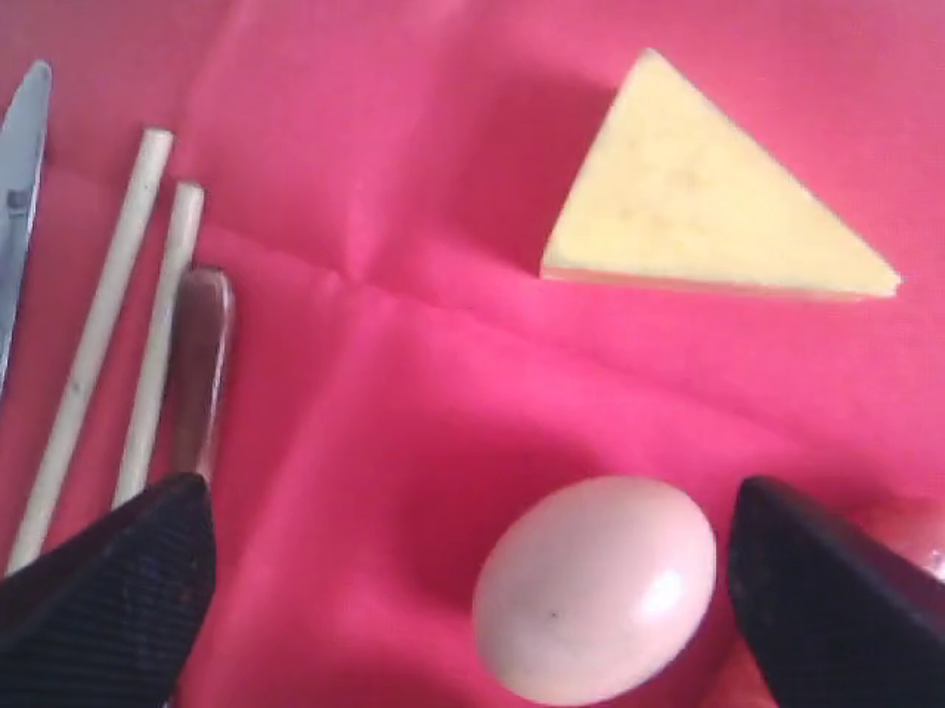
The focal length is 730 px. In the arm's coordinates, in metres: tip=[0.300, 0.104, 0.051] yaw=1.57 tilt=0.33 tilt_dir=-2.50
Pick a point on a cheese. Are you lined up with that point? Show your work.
Cheese: pixel (709, 199)
Spot straight below the gripper: (521, 437)
Offset right in the picture ≈ 0.038 m
Offset up in the picture ≈ 0.057 m
Picture right, in the arm's axes = (cos(yaw), sin(yaw)) = (cos(1.57), sin(1.57)) = (0.001, 1.000)
Picture up, in the arm's axes = (-sin(yaw), cos(yaw)) = (-1.000, 0.001)
Move = offset right * picture right + offset up * picture up = 0.038 * (0.001, 1.000) + 0.057 * (-1.000, 0.001) = (-0.057, 0.038) m
Target = tip + move = (0.300, 0.104) + (-0.057, 0.038) = (0.243, 0.142) m
Length of the move = sqrt((-0.057)^2 + 0.038^2) = 0.069 m
Lined up (within 0.02 m)? 0.069 >= 0.02, so no
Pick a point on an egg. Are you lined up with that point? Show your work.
Egg: pixel (595, 583)
Spot straight below the gripper: (521, 437)
Offset right in the picture ≈ 0.019 m
Offset up in the picture ≈ -0.018 m
Picture right, in the arm's axes = (cos(yaw), sin(yaw)) = (cos(1.57), sin(1.57)) = (0.001, 1.000)
Picture up, in the arm's axes = (-sin(yaw), cos(yaw)) = (-1.000, 0.001)
Move = offset right * picture right + offset up * picture up = 0.019 * (0.001, 1.000) + (-0.018) * (-1.000, 0.001) = (0.018, 0.019) m
Target = tip + move = (0.300, 0.104) + (0.018, 0.019) = (0.318, 0.123) m
Length of the move = sqrt(0.018^2 + 0.019^2) = 0.026 m
Lined up (within 0.02 m)? 0.026 >= 0.02, so no
